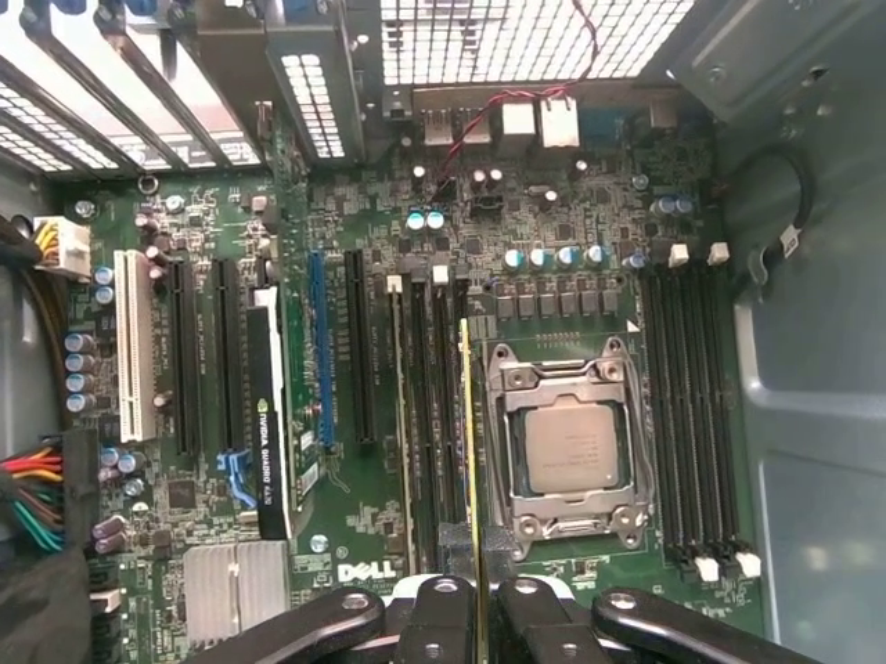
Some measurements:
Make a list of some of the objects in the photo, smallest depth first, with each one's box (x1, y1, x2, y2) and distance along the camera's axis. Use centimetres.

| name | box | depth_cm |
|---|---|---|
| black cable connector | [61, 427, 100, 548] | 23.5 |
| white power connector | [33, 216, 91, 281] | 23.9 |
| green computer motherboard | [65, 124, 763, 664] | 25.6 |
| silver CPU processor | [487, 338, 653, 560] | 25.8 |

